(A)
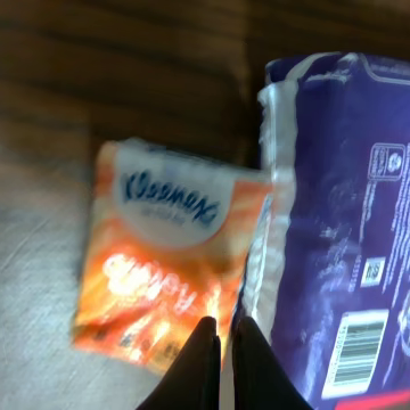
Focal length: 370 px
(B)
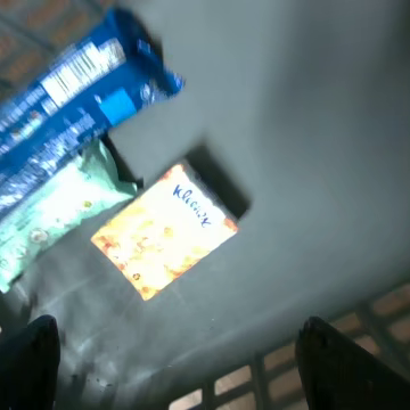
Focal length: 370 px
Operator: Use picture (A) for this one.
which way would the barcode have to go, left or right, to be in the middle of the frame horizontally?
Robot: Left
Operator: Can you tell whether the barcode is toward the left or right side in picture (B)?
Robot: Left
